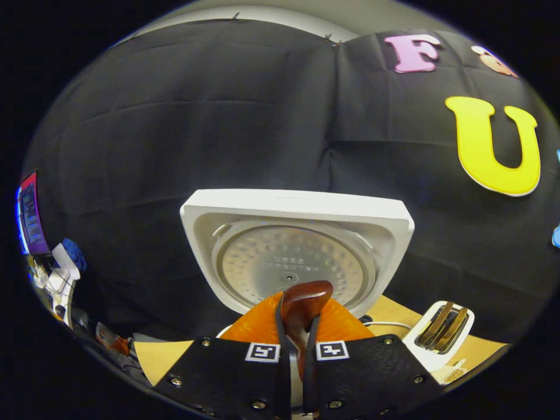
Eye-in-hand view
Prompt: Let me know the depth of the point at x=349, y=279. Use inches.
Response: Roughly 6.6 in.

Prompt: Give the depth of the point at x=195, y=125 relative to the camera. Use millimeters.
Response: Roughly 528 mm.

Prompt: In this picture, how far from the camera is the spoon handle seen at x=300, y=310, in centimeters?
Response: Roughly 9.1 cm.

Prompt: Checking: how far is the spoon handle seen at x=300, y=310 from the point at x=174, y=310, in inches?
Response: Roughly 27.2 in.

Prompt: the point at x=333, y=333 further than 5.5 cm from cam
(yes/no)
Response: Yes.

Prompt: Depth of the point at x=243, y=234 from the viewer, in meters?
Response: Roughly 0.166 m.

